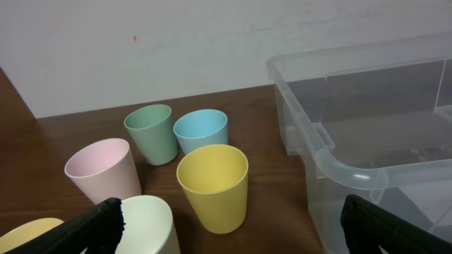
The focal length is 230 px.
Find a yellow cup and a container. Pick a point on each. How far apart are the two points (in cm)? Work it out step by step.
Yellow cup: at (212, 168), depth ≈ 28.5 cm
Container: at (364, 94), depth ≈ 39.6 cm
Difference in the image plane ≈ 27.9 cm
Depth difference = 39.6 − 28.5 = 11.1 cm
Distance = √(difference in the image plane² + depth difference²) = √(27.9² + 11.1²) = 30.0 cm
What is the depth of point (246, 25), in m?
0.52
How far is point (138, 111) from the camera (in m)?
0.39
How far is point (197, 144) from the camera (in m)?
0.30
